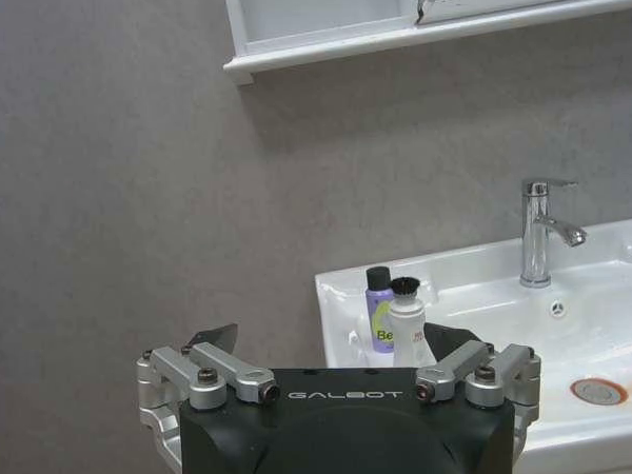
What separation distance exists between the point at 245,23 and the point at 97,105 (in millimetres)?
297

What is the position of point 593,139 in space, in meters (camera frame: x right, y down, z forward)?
(0.517, -0.182, 0.777)

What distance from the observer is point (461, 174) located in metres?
0.776

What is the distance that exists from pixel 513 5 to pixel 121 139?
0.672 m

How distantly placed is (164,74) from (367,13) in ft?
1.193

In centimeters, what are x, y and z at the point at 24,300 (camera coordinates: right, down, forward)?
(-56.3, 12.3, 78.9)

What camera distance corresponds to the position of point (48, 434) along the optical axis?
0.853 metres

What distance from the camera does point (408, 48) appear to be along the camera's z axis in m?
0.724

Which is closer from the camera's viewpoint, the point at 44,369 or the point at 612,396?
the point at 612,396

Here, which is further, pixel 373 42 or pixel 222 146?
pixel 222 146

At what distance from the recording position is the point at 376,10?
0.708 m

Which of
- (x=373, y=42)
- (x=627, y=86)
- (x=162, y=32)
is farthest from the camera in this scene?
(x=627, y=86)

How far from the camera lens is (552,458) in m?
0.357

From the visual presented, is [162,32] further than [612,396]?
Yes

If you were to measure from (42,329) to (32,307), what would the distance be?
0.048 metres

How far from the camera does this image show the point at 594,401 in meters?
0.626

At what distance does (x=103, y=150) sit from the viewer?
73.7cm

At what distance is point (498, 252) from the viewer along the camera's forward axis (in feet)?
2.583

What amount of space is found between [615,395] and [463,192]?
39.9 centimetres

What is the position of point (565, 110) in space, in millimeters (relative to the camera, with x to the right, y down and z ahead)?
(455, -232, 762)

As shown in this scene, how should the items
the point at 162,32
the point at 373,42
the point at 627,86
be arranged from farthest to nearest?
1. the point at 627,86
2. the point at 162,32
3. the point at 373,42

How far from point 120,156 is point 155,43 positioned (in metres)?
0.204

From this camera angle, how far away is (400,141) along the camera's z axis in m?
0.757
